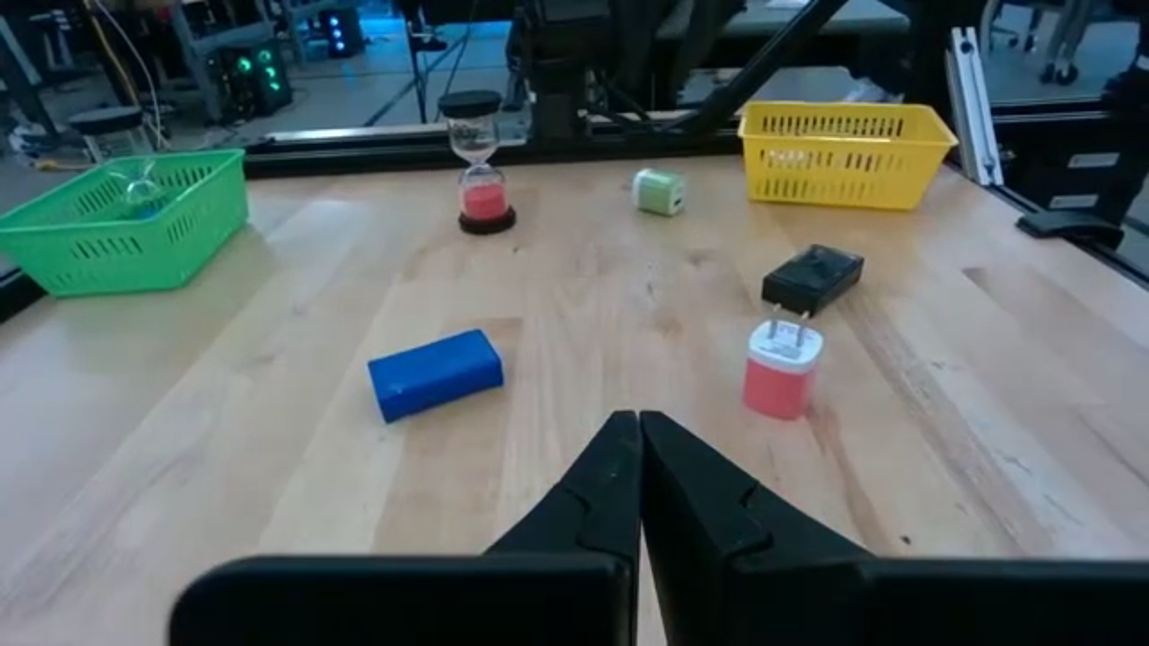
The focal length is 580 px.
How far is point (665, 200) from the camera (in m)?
0.456
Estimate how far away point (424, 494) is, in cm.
24.4
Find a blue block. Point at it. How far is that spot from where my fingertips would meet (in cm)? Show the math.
Where the fingertips would meet: at (632, 430), depth ≈ 11.0 cm
Blue block: at (437, 374), depth ≈ 28.6 cm
Forward = object depth − fingertip depth = 28.6 − 11.0 = 17.6 cm
Right of the fingertips ≈ -8.0 cm
Down from the fingertips ≈ 0.3 cm
Distance = √(forward² + right² + down²) = √(17.6² + (-8.0)² + 0.3²) = 19.3 cm
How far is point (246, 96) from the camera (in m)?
3.587
